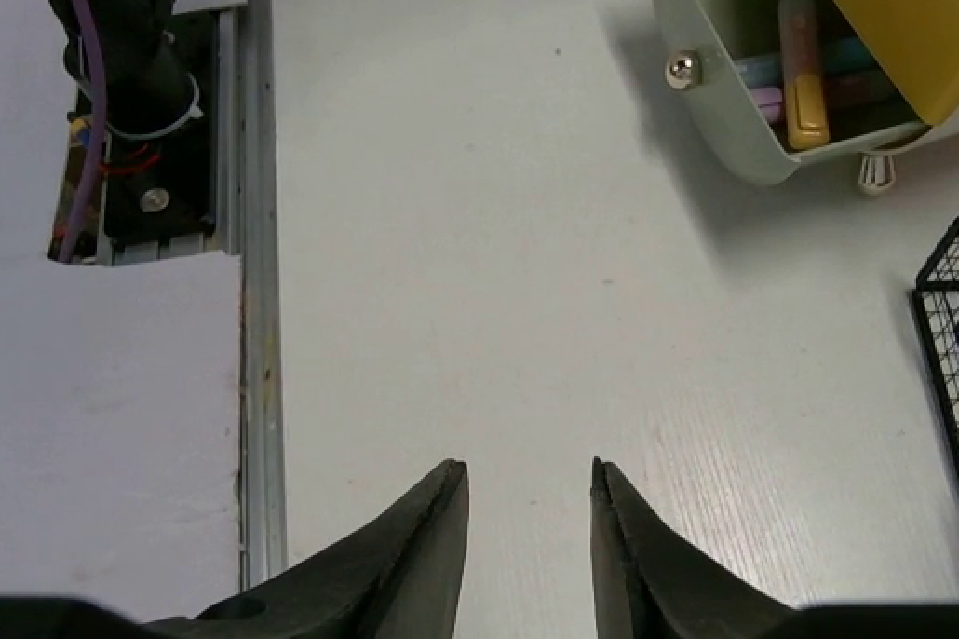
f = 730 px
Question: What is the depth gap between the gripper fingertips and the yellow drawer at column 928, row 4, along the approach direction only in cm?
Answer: 27.6

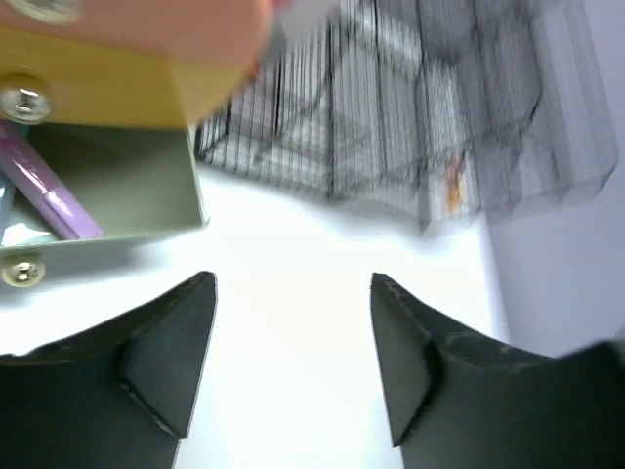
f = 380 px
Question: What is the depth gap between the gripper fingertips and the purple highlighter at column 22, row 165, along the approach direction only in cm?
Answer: 10.8

